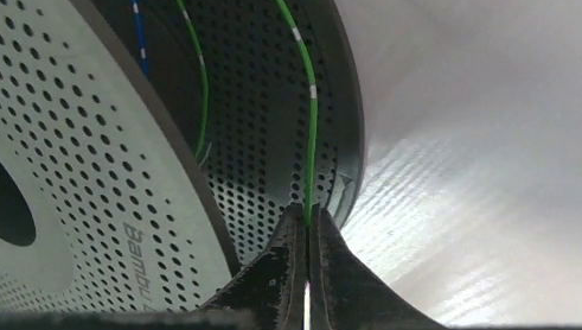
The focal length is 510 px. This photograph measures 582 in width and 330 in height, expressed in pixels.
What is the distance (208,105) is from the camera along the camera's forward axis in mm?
164

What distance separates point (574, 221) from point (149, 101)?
0.364 ft

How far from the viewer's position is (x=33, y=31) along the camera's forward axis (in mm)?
91

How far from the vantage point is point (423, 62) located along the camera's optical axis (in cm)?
12.8

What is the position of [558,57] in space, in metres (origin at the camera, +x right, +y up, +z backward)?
(0.060, 0.024, -0.110)

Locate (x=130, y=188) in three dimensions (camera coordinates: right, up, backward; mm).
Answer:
(-32, -5, -105)

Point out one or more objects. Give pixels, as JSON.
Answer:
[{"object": "green cable", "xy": [305, 55]}, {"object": "blue cable", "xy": [139, 31]}]

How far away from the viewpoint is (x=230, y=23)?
0.143 meters

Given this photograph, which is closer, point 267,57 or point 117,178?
point 117,178

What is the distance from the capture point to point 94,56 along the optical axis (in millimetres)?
87

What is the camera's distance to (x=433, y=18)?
12.1cm

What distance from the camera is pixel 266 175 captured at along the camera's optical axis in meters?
0.167

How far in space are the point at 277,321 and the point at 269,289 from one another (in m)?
0.016

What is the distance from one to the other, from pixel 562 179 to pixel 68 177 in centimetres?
11.9

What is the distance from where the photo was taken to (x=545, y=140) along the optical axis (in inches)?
4.85

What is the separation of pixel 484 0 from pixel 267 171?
8.4cm

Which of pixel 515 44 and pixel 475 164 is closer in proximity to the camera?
pixel 515 44

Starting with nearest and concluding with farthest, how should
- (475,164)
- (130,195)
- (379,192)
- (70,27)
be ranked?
(70,27) < (130,195) < (475,164) < (379,192)
